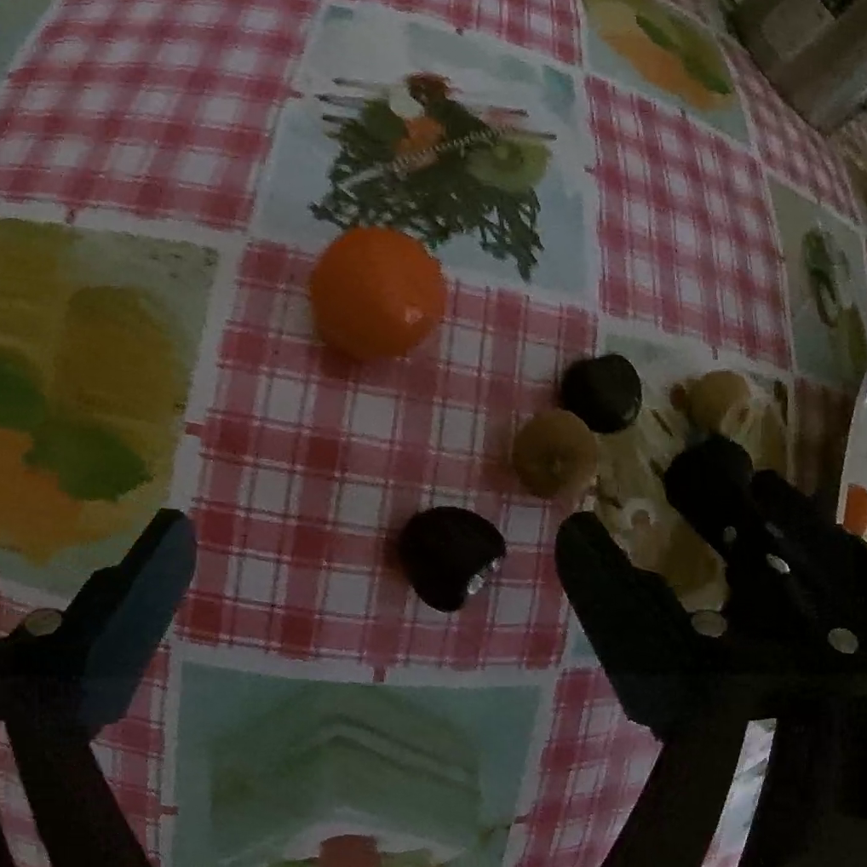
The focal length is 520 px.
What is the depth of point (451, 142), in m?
0.183
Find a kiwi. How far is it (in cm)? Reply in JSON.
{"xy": [555, 456], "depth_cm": 14.2}
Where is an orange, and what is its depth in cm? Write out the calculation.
Location: (375, 287)
Edge pixels: (309, 293), (445, 293)
Size in pixels = 445 − 309 = 136 px
True size ≈ 3.8 cm
Depth = focal length × true size / size in pixels = 520 × 3.8 / 136 = 14.5 cm
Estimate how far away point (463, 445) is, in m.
0.160
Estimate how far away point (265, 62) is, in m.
0.177
